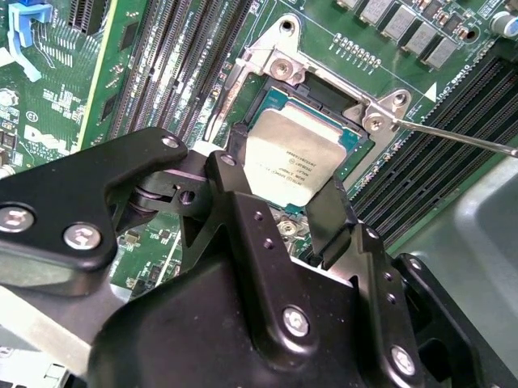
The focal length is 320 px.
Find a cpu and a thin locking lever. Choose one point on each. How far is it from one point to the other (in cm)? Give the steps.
Cpu: pixel (295, 153), depth ≈ 14.3 cm
Thin locking lever: pixel (462, 139), depth ≈ 10.6 cm
Offset in the image plane ≈ 5.2 cm
Depth offset = 14.3 − 10.6 = 3.7 cm
Total distance = √(offset in the image plane² + depth offset²) = √(5.2² + 3.7²) = 6.4 cm
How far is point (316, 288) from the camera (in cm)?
8.3
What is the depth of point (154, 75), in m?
0.129
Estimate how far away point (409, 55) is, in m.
0.125
